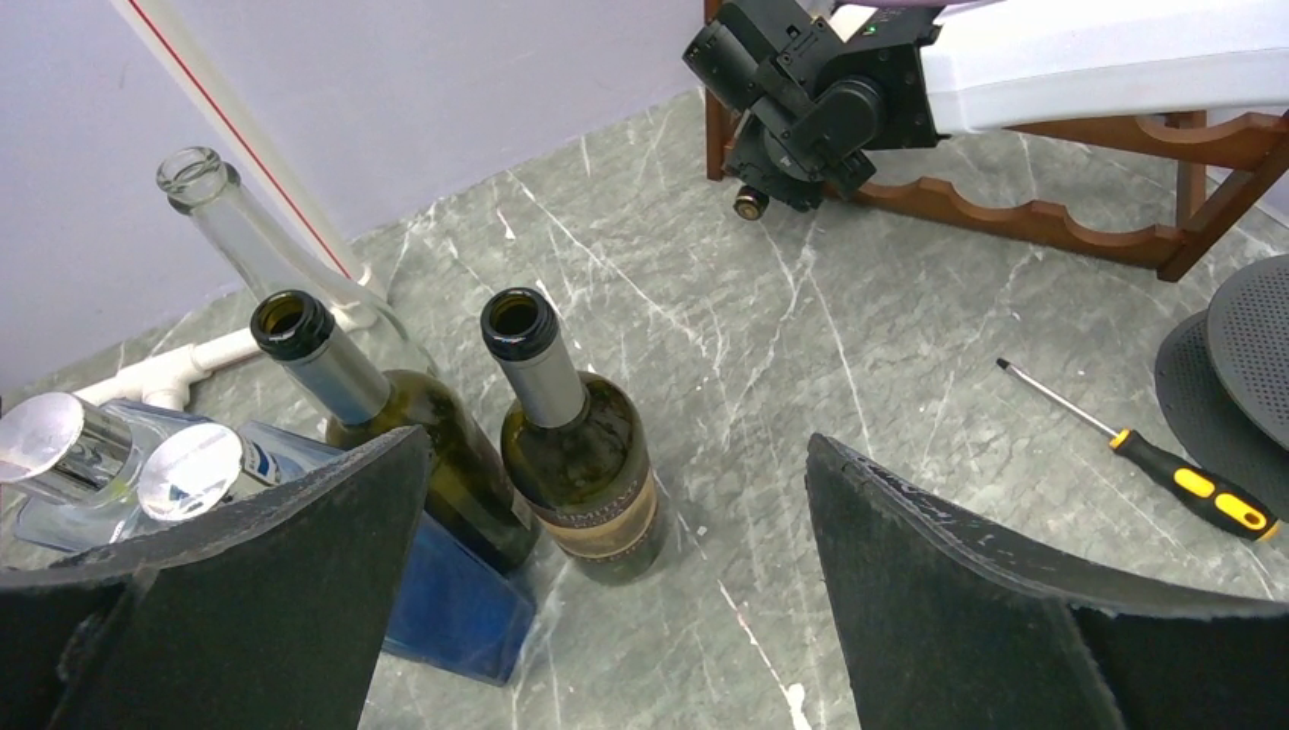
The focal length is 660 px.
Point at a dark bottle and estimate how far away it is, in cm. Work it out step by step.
Location: (575, 455)
Endpoints: (510, 474), (625, 395)
Span in pixels = √((625 - 510)² + (474 - 395)²) = 140 px
Real span ≈ 7.0 cm
Distance from the camera = focal length × real span / span in pixels = 660 × 7.0 / 140 = 33.0 cm
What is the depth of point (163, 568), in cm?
7.0
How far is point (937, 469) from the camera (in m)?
0.499
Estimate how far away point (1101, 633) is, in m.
0.054
